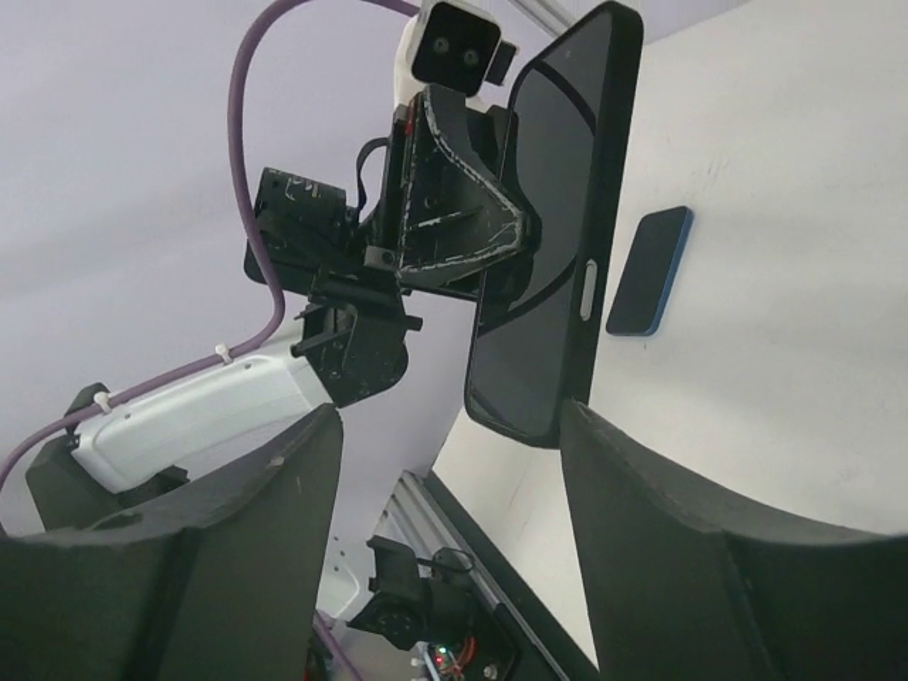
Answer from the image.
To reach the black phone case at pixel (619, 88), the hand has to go right.
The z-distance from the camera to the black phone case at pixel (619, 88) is 16.8 cm.
